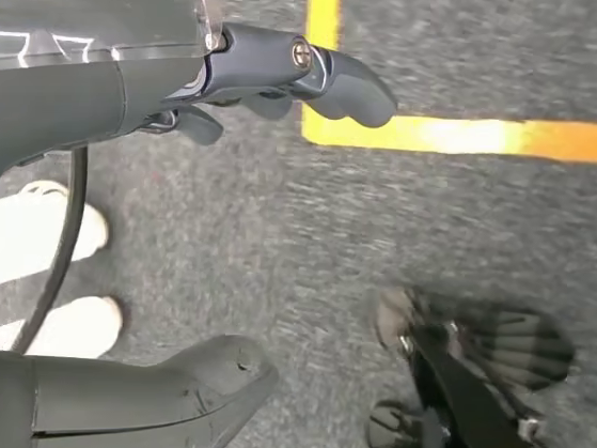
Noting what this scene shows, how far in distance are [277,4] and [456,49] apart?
0.134 metres

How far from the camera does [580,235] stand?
27.8 cm

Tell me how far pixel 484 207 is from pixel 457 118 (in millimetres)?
59

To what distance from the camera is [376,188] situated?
1.083 ft

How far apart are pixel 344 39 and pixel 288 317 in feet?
0.719

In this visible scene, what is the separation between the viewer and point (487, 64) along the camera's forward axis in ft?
0.929

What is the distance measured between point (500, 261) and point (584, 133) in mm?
89

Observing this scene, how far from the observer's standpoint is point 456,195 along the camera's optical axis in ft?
1.004

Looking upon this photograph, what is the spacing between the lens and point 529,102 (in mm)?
277

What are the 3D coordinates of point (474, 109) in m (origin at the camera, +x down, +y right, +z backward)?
(-0.071, 0.108, -0.291)

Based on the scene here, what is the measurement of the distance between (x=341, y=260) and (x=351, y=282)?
0.062ft

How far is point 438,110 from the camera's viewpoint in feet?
0.988

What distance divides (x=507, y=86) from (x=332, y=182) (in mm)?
129

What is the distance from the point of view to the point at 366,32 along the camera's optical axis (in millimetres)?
312

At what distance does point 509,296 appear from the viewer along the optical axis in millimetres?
303

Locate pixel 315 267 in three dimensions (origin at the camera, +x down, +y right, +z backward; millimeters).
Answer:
(35, 13, -365)

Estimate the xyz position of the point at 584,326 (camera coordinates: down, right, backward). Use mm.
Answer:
(62, 172, -286)

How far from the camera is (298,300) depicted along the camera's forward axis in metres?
0.379
